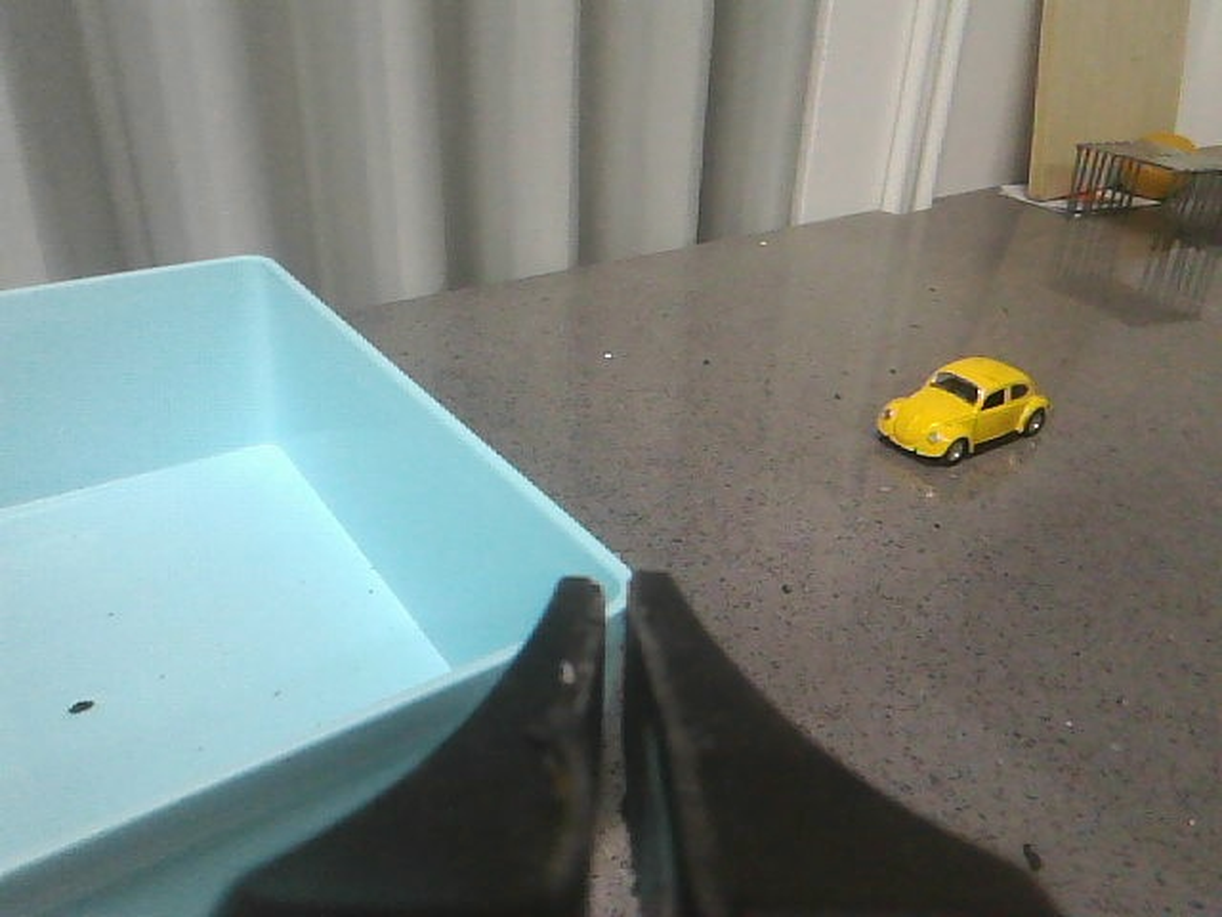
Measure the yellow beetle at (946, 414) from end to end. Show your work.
Real size ≈ 9.0 cm
Edges: (884, 436), (1034, 383)
Apparent size = √((1034 − 884)² + (436 − 383)²) = 159 px
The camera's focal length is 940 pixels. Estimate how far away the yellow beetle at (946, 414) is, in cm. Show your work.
Distance = focal length × real size ÷ apparent size = 940 × 9.0 ÷ 159 = 53.2 cm
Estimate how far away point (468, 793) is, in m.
0.066
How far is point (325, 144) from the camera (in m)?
0.672
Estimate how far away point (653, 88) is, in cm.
77.8
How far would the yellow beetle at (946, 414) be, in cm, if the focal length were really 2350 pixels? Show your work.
Distance = focal length × real size ÷ apparent size = 2350 × 9.0 ÷ 159 = 133.0 cm
